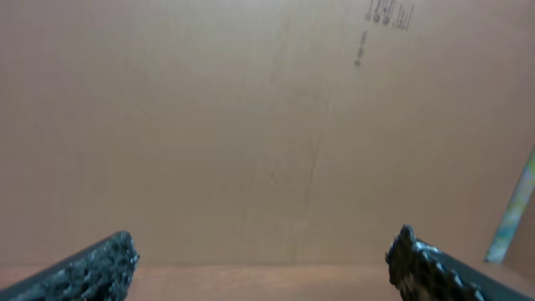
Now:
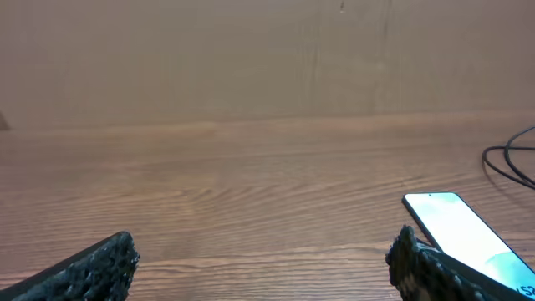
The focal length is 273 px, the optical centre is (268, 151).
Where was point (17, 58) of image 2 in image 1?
out of view
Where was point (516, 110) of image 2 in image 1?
hidden
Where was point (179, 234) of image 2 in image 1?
out of view
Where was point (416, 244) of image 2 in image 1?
on the gripper
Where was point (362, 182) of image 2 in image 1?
out of view
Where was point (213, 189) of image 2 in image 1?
out of view
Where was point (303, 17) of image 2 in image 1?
[240, 185]
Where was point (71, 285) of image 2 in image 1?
on the gripper
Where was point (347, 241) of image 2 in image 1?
out of view
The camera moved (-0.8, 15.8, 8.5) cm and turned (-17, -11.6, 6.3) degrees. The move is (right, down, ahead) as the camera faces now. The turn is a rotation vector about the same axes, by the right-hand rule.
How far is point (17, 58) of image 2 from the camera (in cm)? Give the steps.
In image 1: out of view, so can't triangulate
Depth ≈ 52.9 cm
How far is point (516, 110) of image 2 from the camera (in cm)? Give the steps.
In image 1: hidden, so can't triangulate
Depth ≈ 64.9 cm
